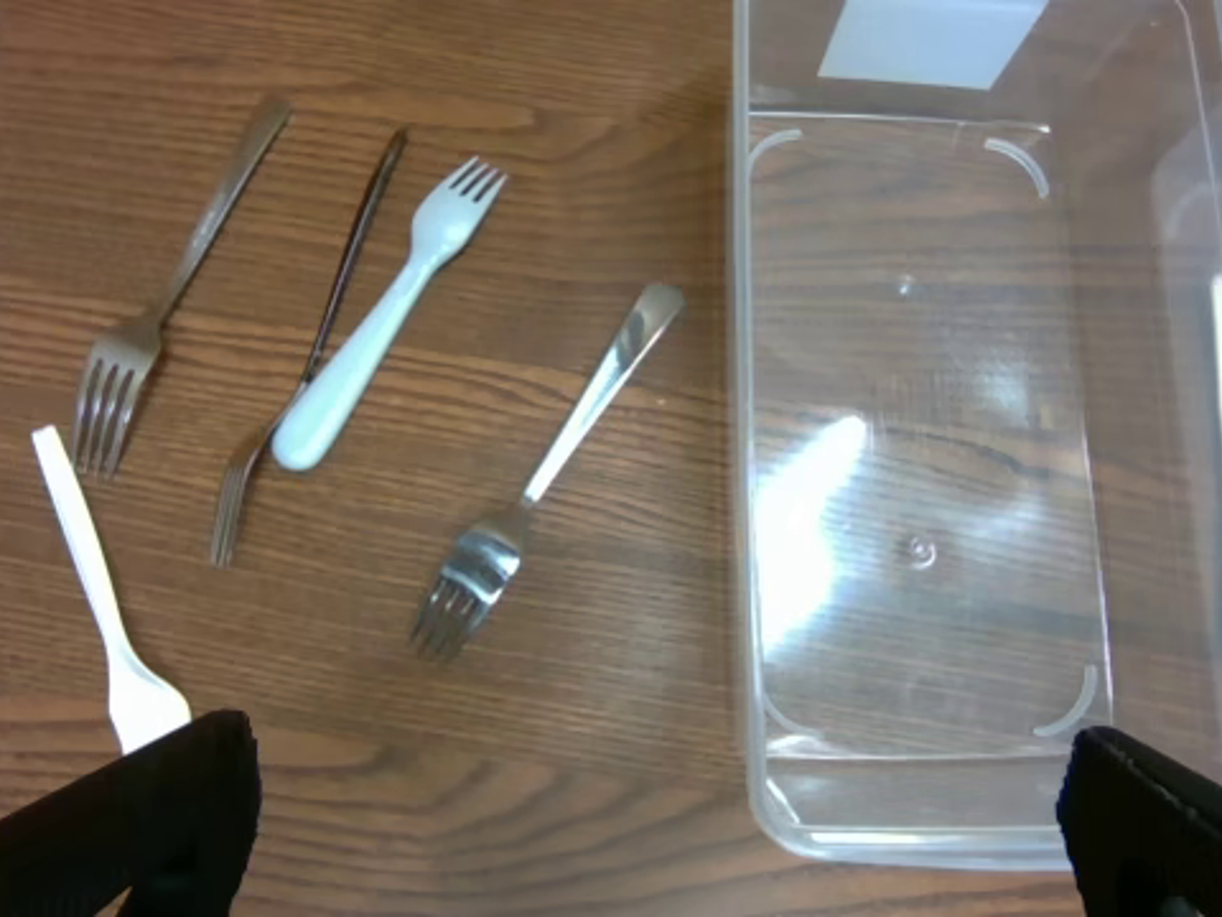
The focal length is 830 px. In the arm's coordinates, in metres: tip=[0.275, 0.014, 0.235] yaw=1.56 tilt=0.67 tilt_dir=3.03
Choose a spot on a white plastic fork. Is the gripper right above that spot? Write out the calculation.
White plastic fork: at (449, 215)
Where the gripper would land: (610, 672)
Error right in the picture ≈ -0.075 m
Error up in the picture ≈ 0.192 m
Picture right, in the arm's axes = (cos(yaw), sin(yaw)) = (cos(1.56), sin(1.56)) = (0.011, 1.000)
Picture up, in the arm's axes = (-sin(yaw), cos(yaw)) = (-1.000, 0.011)
Move = error right × picture right + error up × picture up = -0.075 × (0.011, 1.000) + 0.192 × (-1.000, 0.011) = (-0.193, -0.073) m
New position = tip + move = (0.275, 0.014) + (-0.193, -0.073) = (0.082, -0.059) m
Length of the move = √((-0.193)² + (-0.073)²) = 0.206 m
Lined up (within 0.02 m)? 0.206 ≥ 0.02, so no
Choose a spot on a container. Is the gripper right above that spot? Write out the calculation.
Container: at (1032, 564)
Where the gripper would land: (610, 672)
Error right in the picture ≈ 0.180 m
Error up in the picture ≈ 0.047 m
Picture right, in the arm's axes = (cos(yaw), sin(yaw)) = (cos(1.56), sin(1.56)) = (0.011, 1.000)
Picture up, in the arm's axes = (-sin(yaw), cos(yaw)) = (-1.000, 0.011)
Move = error right × picture right + error up × picture up = 0.180 × (0.011, 1.000) + 0.047 × (-1.000, 0.011) = (-0.045, 0.181) m
New position = tip + move = (0.275, 0.014) + (-0.045, 0.181) = (0.230, 0.195) m
Length of the move = √((-0.045)² + 0.181²) = 0.187 m
Lined up (within 0.02 m)? 0.187 ≥ 0.02, so no
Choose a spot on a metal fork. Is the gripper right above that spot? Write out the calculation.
Metal fork: at (484, 561)
Where the gripper would land: (610, 672)
Error right in the picture ≈ -0.052 m
Error up in the picture ≈ 0.043 m
Picture right, in the arm's axes = (cos(yaw), sin(yaw)) = (cos(1.56), sin(1.56)) = (0.011, 1.000)
Picture up, in the arm's axes = (-sin(yaw), cos(yaw)) = (-1.000, 0.011)
Move = error right × picture right + error up × picture up = -0.052 × (0.011, 1.000) + 0.043 × (-1.000, 0.011) = (-0.044, -0.052) m
New position = tip + move = (0.275, 0.014) + (-0.044, -0.052) = (0.231, -0.038) m
Length of the move = √((-0.044)² + (-0.052)²) = 0.068 m
Lined up (within 0.02 m)? 0.068 ≥ 0.02, so no
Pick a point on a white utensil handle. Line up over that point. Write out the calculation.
White utensil handle: at (314, 421)
Where the gripper would land: (610, 672)
Error right in the picture ≈ -0.124 m
Error up in the picture ≈ 0.099 m
Picture right, in the arm's axes = (cos(yaw), sin(yaw)) = (cos(1.56), sin(1.56)) = (0.011, 1.000)
Picture up, in the arm's axes = (-sin(yaw), cos(yaw)) = (-1.000, 0.011)
Move = error right × picture right + error up × picture up = -0.124 × (0.011, 1.000) + 0.099 × (-1.000, 0.011) = (-0.100, -0.123) m
New position = tip + move = (0.275, 0.014) + (-0.100, -0.123) = (0.175, -0.109) m
Length of the move = √((-0.100)² + (-0.123)²) = 0.159 m
Lined up to begin with (within 0.02 m)? 0.159 ≥ 0.02, so no
